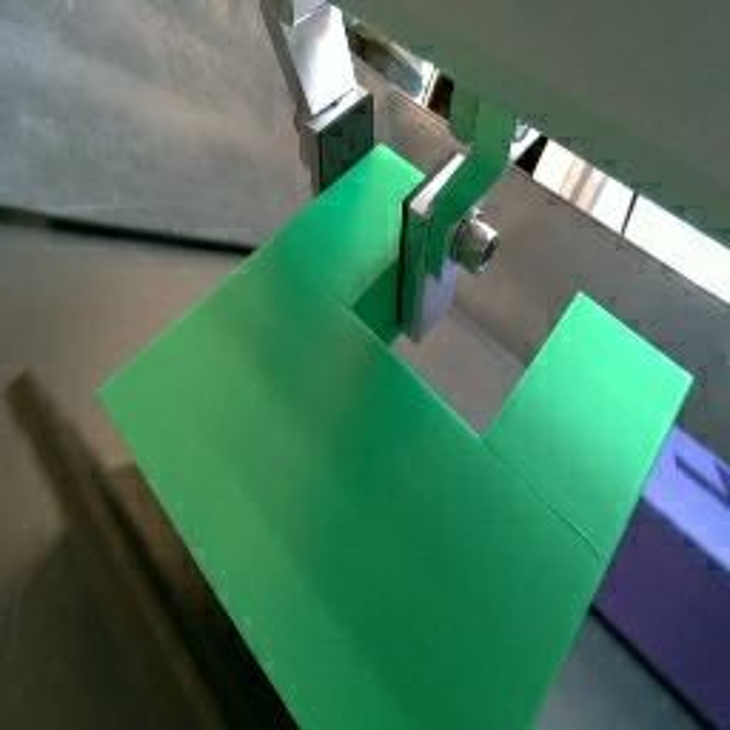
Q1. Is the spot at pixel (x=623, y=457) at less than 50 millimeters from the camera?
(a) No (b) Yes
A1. (a) No

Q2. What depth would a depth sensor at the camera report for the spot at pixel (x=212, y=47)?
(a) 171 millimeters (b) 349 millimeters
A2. (b) 349 millimeters

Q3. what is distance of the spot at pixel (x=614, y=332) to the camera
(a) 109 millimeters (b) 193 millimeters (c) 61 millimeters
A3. (a) 109 millimeters

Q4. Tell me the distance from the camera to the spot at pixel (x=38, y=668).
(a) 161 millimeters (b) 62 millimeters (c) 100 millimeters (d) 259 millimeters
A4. (c) 100 millimeters

